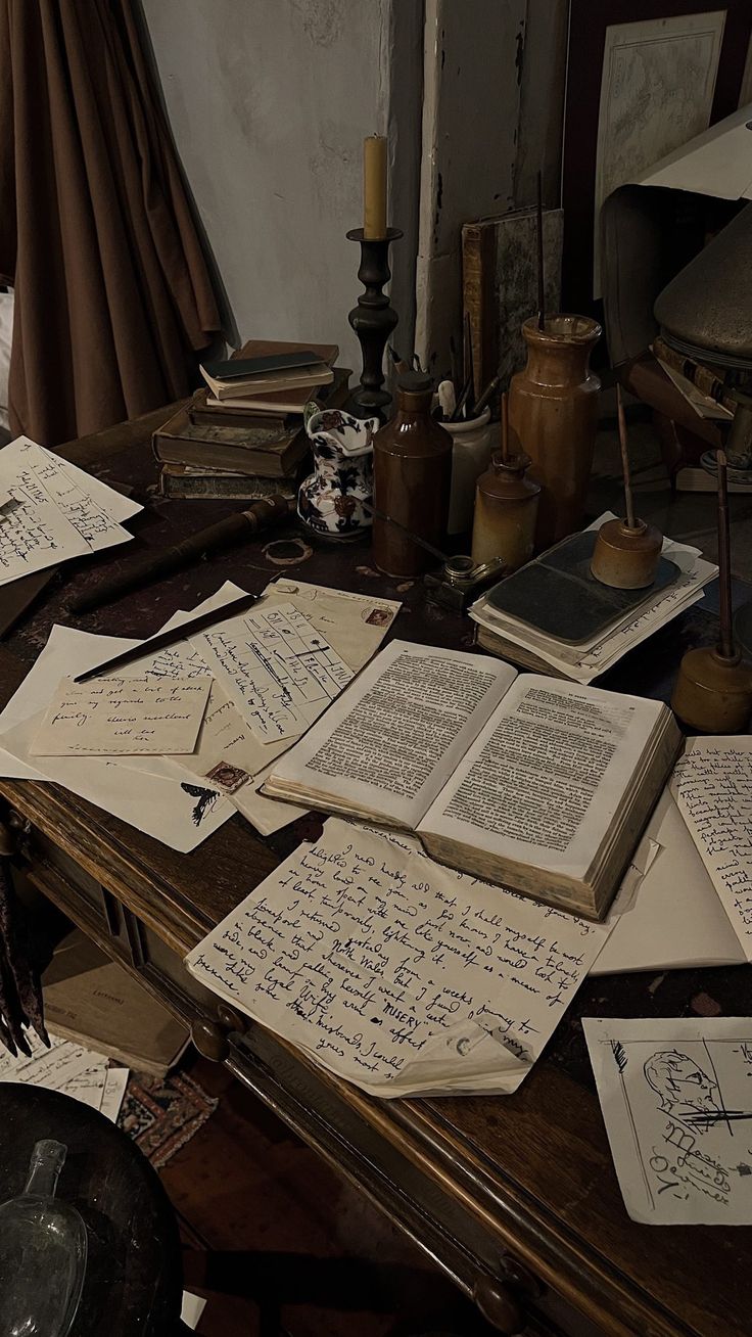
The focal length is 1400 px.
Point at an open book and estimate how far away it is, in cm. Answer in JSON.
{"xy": [491, 769], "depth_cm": 100.9}
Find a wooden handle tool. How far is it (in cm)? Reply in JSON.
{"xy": [186, 552], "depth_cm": 125.2}
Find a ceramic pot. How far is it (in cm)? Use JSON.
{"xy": [557, 417], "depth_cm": 119.4}
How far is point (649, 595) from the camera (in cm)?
114.8
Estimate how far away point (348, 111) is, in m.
1.378
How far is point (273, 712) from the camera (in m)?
1.093
